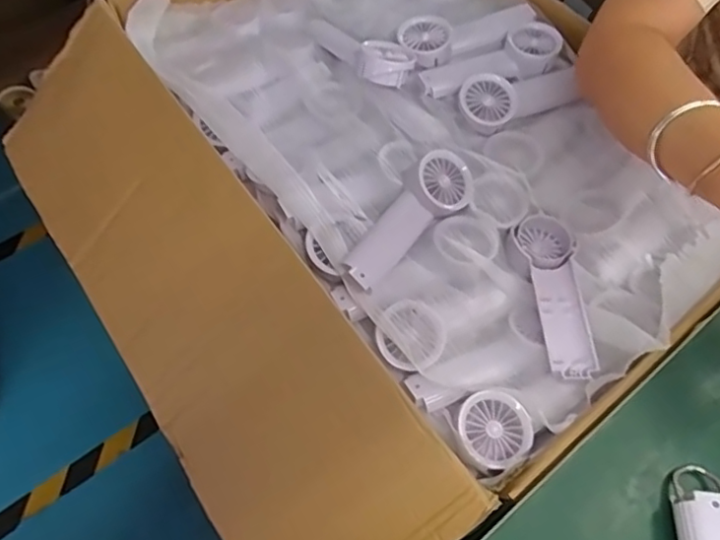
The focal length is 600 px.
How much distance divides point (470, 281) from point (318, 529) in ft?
0.839

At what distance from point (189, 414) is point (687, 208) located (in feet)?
1.747

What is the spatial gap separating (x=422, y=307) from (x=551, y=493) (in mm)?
199

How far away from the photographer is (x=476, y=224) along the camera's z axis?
0.599m

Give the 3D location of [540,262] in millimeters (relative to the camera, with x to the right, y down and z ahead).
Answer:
(171, -7, 571)

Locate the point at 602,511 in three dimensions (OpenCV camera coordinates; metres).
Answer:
(0.162, 0.162, 0.403)

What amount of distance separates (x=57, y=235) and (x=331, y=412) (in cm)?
38.4

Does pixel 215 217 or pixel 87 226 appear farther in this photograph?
pixel 87 226

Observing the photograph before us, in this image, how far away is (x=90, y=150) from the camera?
0.645 m

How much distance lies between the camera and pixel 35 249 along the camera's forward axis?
131.0cm

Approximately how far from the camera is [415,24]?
2.316ft

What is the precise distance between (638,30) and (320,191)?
32.7 centimetres

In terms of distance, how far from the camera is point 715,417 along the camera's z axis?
0.440 metres

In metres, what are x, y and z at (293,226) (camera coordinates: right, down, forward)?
(-0.065, -0.042, 0.580)

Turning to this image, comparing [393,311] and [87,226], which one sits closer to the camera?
[393,311]

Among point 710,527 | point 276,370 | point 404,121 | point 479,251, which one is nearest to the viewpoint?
point 710,527

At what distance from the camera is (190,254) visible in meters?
0.579

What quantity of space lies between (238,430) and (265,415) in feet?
0.096

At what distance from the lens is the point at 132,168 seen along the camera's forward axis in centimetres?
61.6

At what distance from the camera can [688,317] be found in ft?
1.654

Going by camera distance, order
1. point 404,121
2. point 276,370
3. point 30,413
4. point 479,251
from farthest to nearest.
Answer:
point 30,413 → point 404,121 → point 479,251 → point 276,370

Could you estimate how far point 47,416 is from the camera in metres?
1.145

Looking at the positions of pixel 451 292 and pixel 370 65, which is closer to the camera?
pixel 451 292
